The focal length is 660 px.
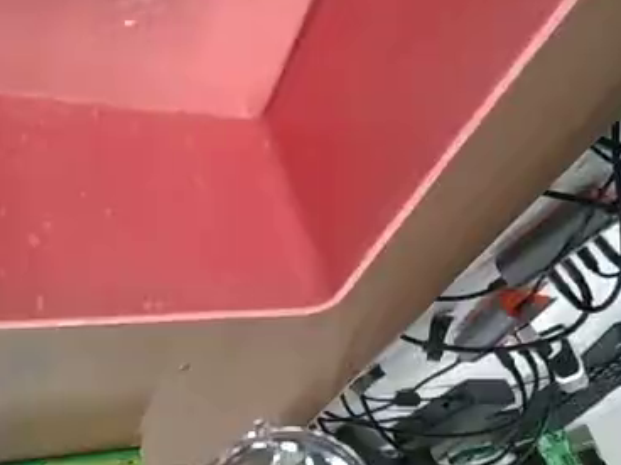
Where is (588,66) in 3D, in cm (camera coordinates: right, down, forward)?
(15.0, -8.9, 35.2)

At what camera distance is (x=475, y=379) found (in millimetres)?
770

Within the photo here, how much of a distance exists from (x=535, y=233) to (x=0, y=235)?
38.1 centimetres

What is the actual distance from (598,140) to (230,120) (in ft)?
0.812

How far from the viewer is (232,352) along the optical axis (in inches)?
20.76

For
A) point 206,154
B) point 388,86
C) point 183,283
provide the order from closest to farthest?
point 388,86
point 183,283
point 206,154

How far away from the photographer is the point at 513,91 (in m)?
0.353

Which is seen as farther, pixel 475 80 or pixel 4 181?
pixel 4 181

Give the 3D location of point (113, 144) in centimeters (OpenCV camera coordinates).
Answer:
(-8.0, -3.6, 27.5)

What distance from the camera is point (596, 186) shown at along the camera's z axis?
1.514 feet

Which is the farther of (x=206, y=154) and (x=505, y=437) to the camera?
(x=505, y=437)

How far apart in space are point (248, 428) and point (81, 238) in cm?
49.5

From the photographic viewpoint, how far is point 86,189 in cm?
25.7

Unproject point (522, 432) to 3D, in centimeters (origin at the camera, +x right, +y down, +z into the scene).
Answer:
(36.2, 34.1, 107.4)

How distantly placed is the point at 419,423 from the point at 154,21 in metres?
0.713

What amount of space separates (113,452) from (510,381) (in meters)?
0.491

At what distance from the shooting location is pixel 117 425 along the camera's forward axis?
0.586 metres

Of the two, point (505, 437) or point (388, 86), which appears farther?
point (505, 437)

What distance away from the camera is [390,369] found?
0.663 metres

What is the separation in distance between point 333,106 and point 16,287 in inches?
5.22

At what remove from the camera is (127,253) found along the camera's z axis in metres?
0.248

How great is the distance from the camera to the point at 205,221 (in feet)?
0.887

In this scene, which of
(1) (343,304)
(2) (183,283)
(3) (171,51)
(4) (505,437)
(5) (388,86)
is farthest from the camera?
(4) (505,437)
